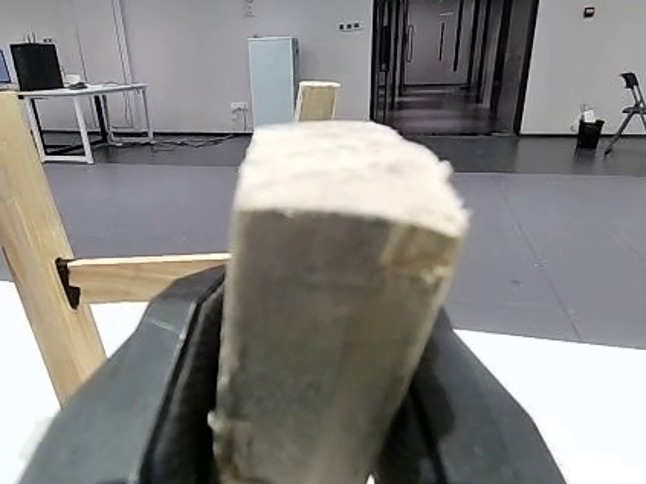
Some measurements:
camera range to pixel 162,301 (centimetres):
7
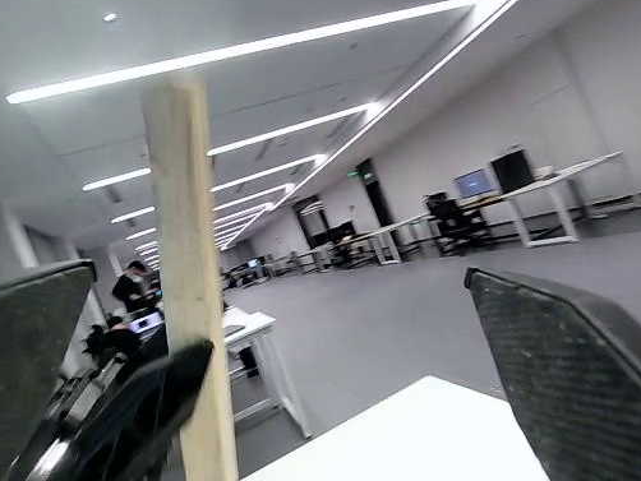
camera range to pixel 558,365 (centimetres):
7
